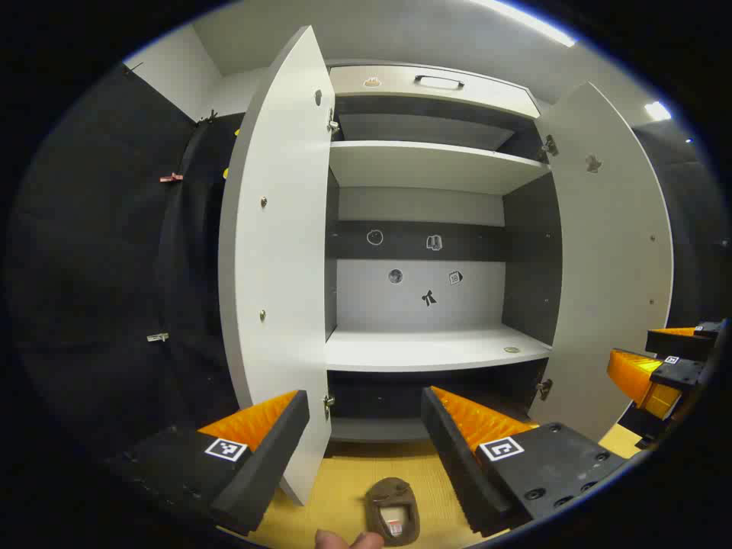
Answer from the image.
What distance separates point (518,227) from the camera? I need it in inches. approx. 22.8 inches
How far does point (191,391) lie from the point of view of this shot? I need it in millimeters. approx. 707 millimeters
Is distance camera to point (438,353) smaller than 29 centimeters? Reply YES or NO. NO
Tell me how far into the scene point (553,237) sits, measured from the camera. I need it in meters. approx. 0.415 meters
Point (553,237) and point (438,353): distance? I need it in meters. approx. 0.383 meters
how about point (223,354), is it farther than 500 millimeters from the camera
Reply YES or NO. YES
